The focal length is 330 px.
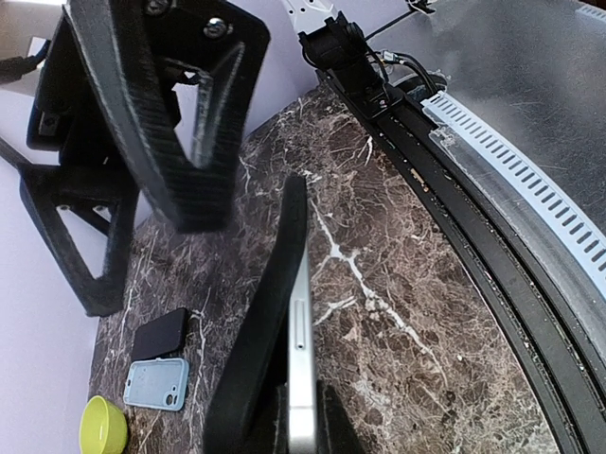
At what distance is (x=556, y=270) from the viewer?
0.210 metres

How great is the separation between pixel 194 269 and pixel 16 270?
0.464 meters

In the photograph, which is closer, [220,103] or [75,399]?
[220,103]

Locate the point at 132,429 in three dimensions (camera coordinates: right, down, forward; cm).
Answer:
(-25.2, 31.2, 39.1)

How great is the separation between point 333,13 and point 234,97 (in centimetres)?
40.3

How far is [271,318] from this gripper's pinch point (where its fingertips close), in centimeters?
2.9

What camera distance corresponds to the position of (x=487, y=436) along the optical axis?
17.9cm

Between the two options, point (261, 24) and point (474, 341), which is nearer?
point (261, 24)

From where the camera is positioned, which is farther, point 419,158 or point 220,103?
point 419,158

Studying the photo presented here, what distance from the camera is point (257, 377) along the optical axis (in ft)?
0.255

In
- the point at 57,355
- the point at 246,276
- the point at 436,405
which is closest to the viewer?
the point at 436,405

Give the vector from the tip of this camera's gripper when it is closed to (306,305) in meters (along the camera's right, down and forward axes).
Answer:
(0.001, -0.030, 0.009)

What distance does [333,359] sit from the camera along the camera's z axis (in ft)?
0.967

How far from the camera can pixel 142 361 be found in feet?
1.486

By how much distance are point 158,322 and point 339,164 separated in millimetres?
379

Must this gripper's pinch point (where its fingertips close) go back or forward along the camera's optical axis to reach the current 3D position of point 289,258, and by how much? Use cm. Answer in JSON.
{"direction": "forward", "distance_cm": 2.1}

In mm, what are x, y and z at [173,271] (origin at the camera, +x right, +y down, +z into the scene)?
(-219, 79, 555)

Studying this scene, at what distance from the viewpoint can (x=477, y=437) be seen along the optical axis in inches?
7.18

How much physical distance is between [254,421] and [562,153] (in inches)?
14.23

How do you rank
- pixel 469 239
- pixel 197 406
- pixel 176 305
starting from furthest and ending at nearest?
pixel 176 305 → pixel 197 406 → pixel 469 239

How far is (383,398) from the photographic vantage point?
24.5cm

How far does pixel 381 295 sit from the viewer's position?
305mm

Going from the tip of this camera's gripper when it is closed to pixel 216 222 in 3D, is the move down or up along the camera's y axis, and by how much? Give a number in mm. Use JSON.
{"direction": "up", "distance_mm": 55}

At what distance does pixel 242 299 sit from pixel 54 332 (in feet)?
1.669

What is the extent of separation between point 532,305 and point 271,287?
233 mm

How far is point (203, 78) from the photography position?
0.098 metres

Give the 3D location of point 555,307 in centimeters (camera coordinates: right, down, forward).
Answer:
(20.9, 6.4, 19.8)
